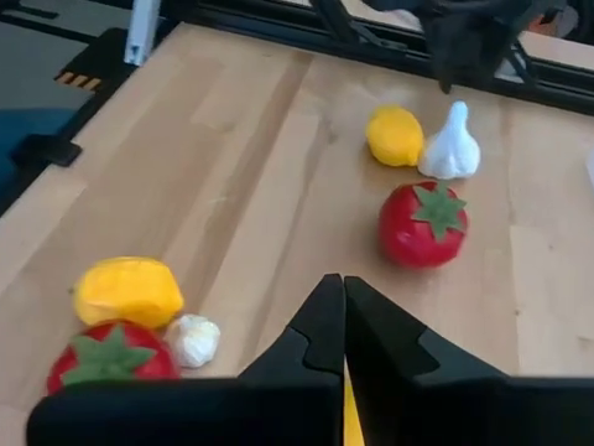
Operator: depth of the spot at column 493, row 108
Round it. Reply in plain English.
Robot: The camera's distance to the spot at column 493, row 108 comes out to 48 centimeters.
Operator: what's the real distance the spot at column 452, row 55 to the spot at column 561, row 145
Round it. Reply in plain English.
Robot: The vector from the spot at column 452, row 55 to the spot at column 561, row 145 has a length of 23 centimeters.
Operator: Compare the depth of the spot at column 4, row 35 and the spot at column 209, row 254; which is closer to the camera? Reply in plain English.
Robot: In this photo, of the spot at column 4, row 35 and the spot at column 209, row 254, the one closer to the camera is the spot at column 209, row 254.
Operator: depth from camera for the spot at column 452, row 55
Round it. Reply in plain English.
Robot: The spot at column 452, row 55 has a depth from the camera of 31 centimeters.
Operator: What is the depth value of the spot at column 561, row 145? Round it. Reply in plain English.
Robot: From where the picture was taken, the spot at column 561, row 145 is about 45 centimeters away.
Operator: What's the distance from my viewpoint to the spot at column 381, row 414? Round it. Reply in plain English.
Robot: Along the camera's viewing axis, the spot at column 381, row 414 is 7 centimeters out.
